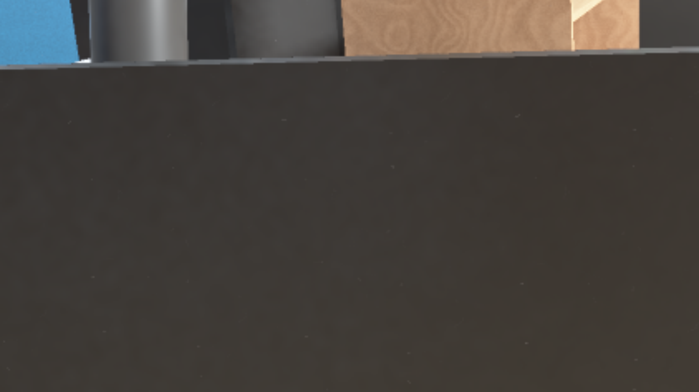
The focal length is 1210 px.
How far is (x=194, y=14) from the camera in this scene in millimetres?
1978

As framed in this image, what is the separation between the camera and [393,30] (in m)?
1.056

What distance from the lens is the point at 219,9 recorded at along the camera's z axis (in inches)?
77.32

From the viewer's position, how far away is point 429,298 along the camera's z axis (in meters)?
0.869

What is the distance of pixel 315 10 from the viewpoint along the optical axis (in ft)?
4.357

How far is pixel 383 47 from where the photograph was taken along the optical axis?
41.87 inches
